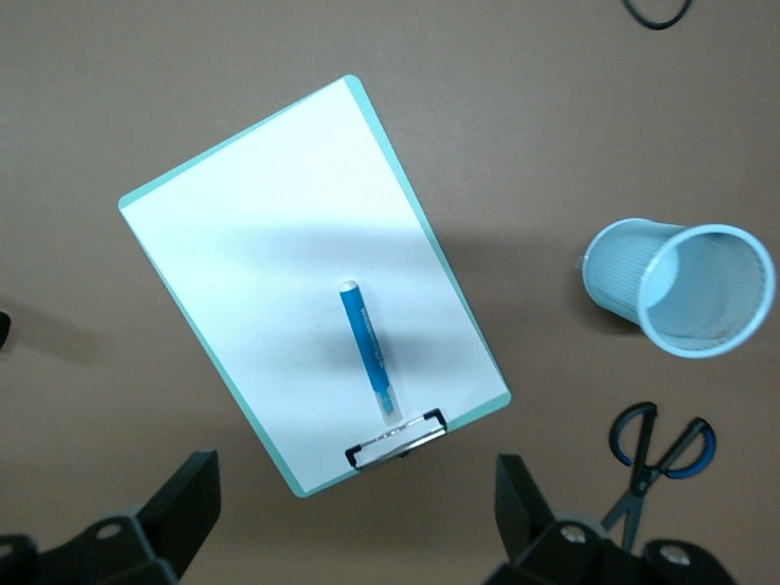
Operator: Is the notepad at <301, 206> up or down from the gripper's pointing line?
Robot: up
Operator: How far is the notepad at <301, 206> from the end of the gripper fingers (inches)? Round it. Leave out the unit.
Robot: 10
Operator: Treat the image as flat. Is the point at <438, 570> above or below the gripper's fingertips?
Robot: below
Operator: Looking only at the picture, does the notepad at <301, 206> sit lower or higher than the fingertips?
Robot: higher
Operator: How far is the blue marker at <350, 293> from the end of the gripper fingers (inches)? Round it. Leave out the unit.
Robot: 9
